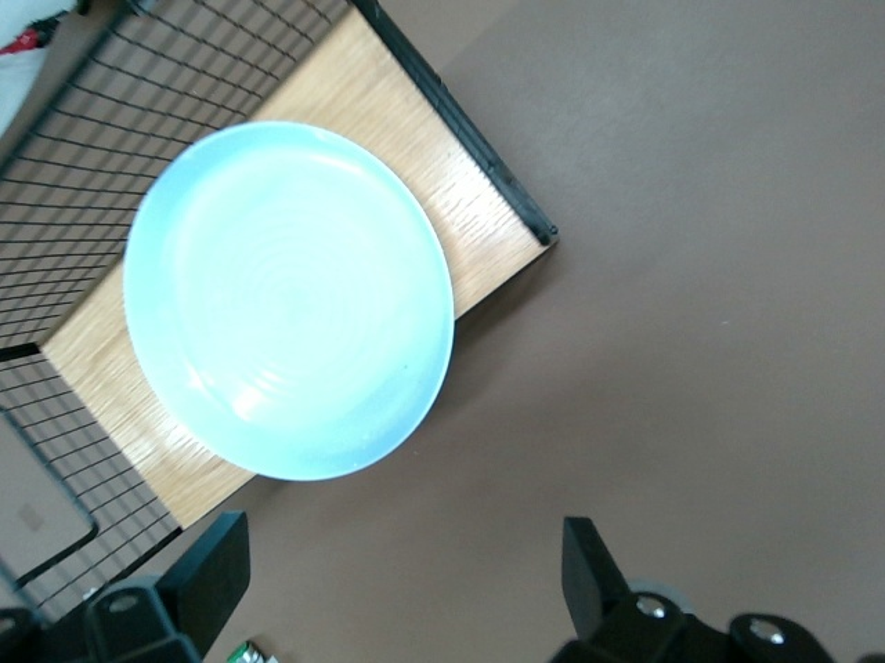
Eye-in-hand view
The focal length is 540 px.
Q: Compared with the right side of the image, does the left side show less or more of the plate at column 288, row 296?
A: more
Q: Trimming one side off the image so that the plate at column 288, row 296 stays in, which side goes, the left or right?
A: right
